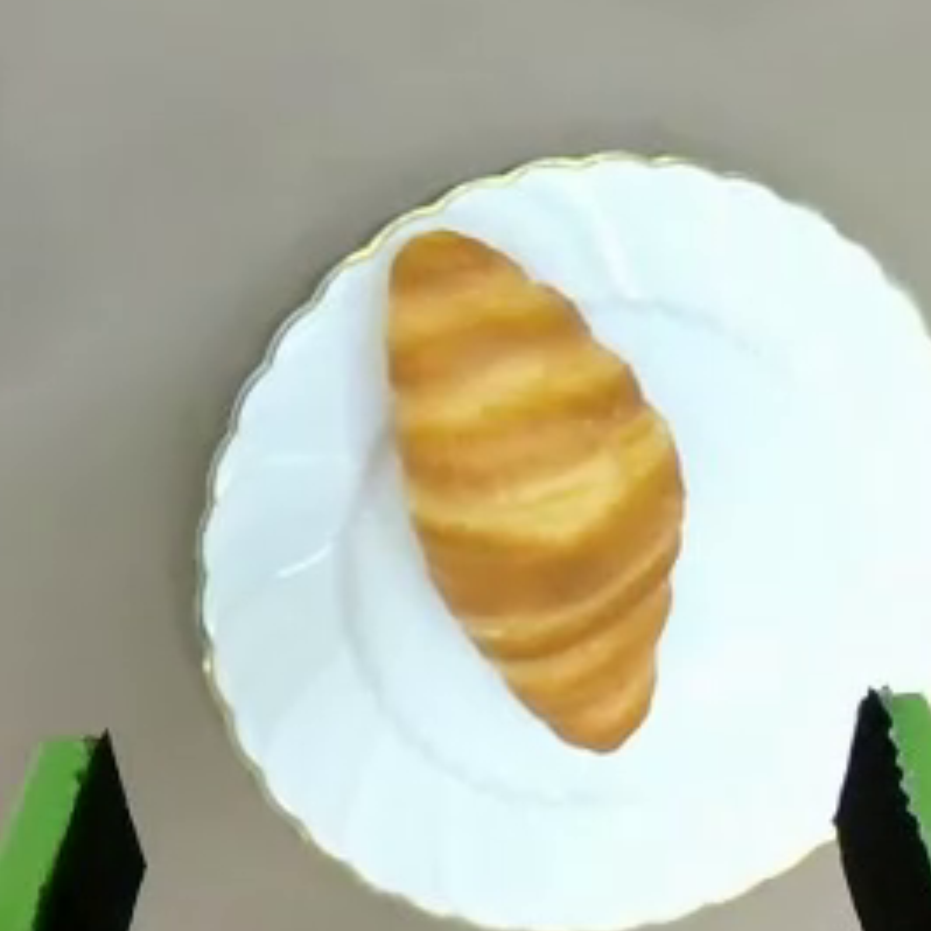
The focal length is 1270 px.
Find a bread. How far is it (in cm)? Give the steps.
Location: (537, 488)
Endpoints: (411, 523), (672, 444)
Size in the image = √((672 − 411)² + (523 − 444)²) = 273 px
Actual size ≈ 6.7 cm
Depth = focal length × actual size / size in the image = 1270 × 6.7 / 273 = 31.2 cm
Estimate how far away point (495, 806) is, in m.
0.353
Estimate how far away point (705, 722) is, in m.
0.359
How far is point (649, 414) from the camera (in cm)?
31.0
